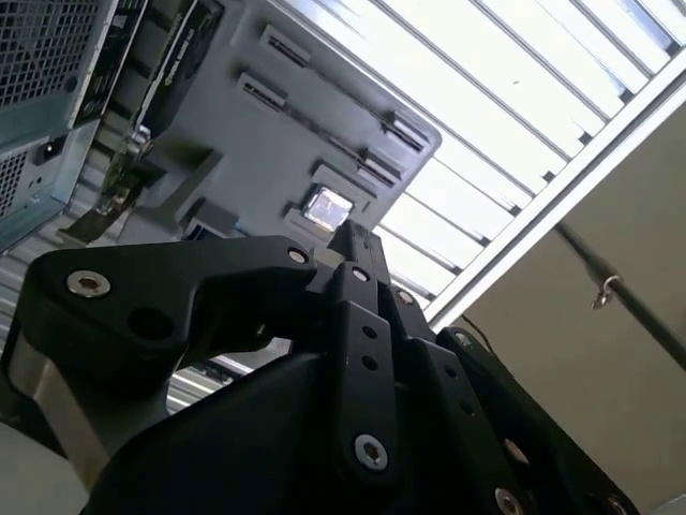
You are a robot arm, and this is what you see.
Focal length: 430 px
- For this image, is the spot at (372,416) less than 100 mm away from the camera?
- yes
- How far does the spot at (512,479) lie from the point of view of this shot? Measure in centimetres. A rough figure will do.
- The depth is 7 cm.
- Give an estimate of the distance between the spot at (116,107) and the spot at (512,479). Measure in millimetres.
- I'd say 378 mm.
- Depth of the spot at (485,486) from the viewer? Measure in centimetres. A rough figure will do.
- Depth: 6 cm.
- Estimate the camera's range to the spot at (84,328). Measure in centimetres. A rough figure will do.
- Roughly 6 cm.
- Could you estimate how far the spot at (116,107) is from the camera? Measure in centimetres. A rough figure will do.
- Its depth is about 34 cm.
